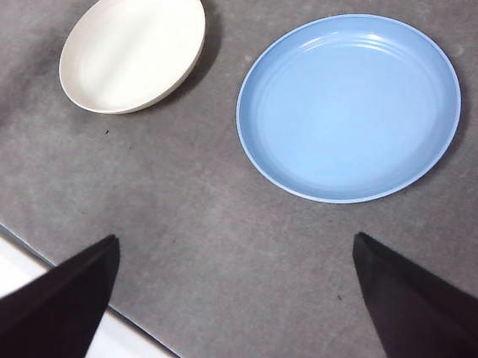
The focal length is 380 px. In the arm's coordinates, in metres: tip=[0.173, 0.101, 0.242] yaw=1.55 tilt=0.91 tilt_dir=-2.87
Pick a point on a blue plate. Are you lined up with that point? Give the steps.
Blue plate: at (350, 102)
Where the gripper would land if it went straight down: (327, 313)
Gap right in the image ≈ 0.043 m
Gap up in the image ≈ 0.191 m
Image right, in the arm's axes = (cos(yaw), sin(yaw)) = (cos(1.55), sin(1.55)) = (0.021, 1.000)
Image up, in the arm's axes = (-sin(yaw), cos(yaw)) = (-1.000, 0.021)
Move = gap right * image right + gap up * image up = 0.043 * (0.021, 1.000) + 0.191 * (-1.000, 0.021) = (-0.190, 0.047) m
Goal = tip + move = (0.173, 0.101) + (-0.190, 0.047) = (-0.017, 0.148) m
Distance to move = sqrt((-0.190)^2 + 0.047^2) = 0.196 m
Lined up (within 0.02 m)? 0.196 >= 0.02, so no
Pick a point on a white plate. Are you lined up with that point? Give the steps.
White plate: at (133, 47)
Where the gripper would land if it went straight down: (327, 313)
Gap right in the image ≈ -0.212 m
Gap up in the image ≈ 0.322 m
Image right, in the arm's axes = (cos(yaw), sin(yaw)) = (cos(1.55), sin(1.55)) = (0.021, 1.000)
Image up, in the arm's axes = (-sin(yaw), cos(yaw)) = (-1.000, 0.021)
Move = gap right * image right + gap up * image up = -0.212 * (0.021, 1.000) + 0.322 * (-1.000, 0.021) = (-0.326, -0.205) m
Goal = tip + move = (0.173, 0.101) + (-0.326, -0.205) = (-0.153, -0.104) m
Distance to move = sqrt((-0.326)^2 + (-0.205)^2) = 0.385 m
Lined up (within 0.02 m)? 0.385 >= 0.02, so no
